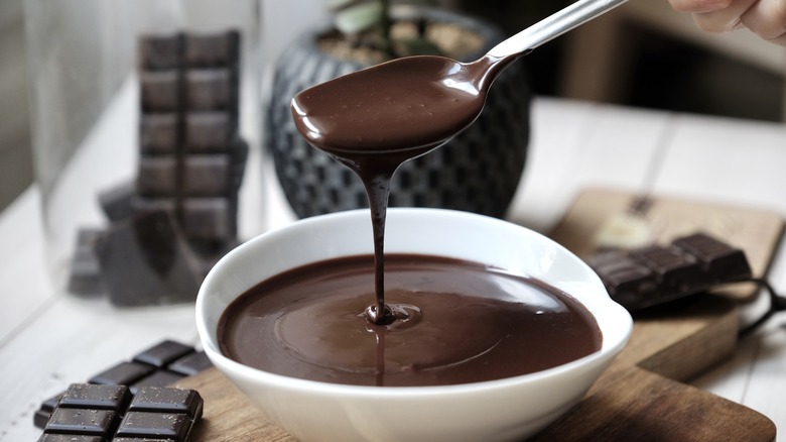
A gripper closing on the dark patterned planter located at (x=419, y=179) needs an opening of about 11.7 cm.
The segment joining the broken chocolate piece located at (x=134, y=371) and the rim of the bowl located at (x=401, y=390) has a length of 16.1 cm.
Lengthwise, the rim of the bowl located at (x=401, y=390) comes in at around 13.8 cm.
